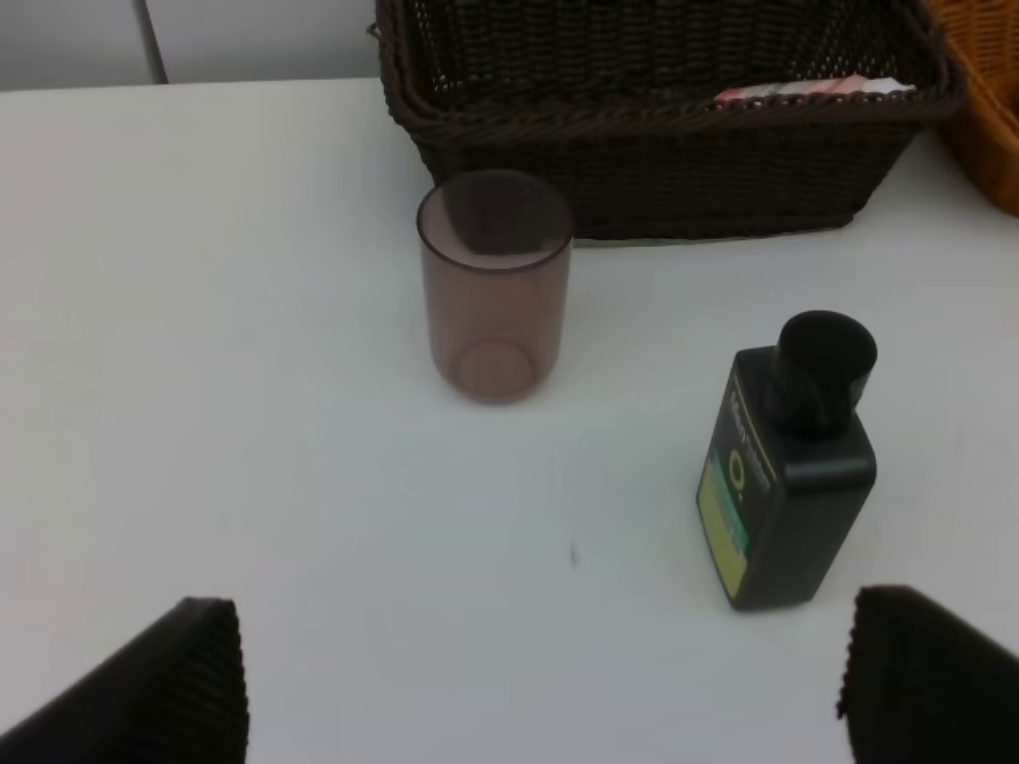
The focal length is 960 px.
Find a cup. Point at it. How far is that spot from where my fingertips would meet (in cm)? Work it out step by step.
Where the fingertips would meet: at (543, 623), depth ≈ 12.4 cm
Cup: at (492, 288), depth ≈ 40.5 cm
Forward = object depth − fingertip depth = 40.5 − 12.4 = 28.1 cm
Right of the fingertips ≈ -1.4 cm
Down from the fingertips ≈ -7.2 cm
Total distance = √(forward² + right² + down²) = √(28.1² + (-1.4)² + (-7.2)²) = 29.0 cm
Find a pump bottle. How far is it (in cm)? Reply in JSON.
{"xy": [790, 462], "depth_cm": 33.3}
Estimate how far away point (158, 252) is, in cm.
53.2
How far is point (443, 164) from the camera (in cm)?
48.0
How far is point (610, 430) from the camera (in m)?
0.466
